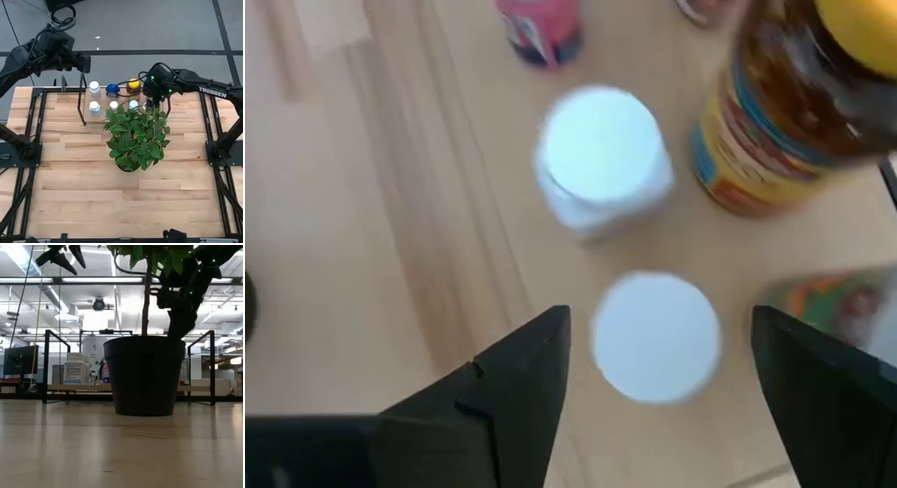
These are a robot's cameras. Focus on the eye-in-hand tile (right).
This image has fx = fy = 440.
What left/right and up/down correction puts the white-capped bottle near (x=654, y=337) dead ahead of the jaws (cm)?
Left: 0.0 cm / down: 3.1 cm

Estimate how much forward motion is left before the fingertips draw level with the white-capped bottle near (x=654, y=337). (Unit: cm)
4.1 cm

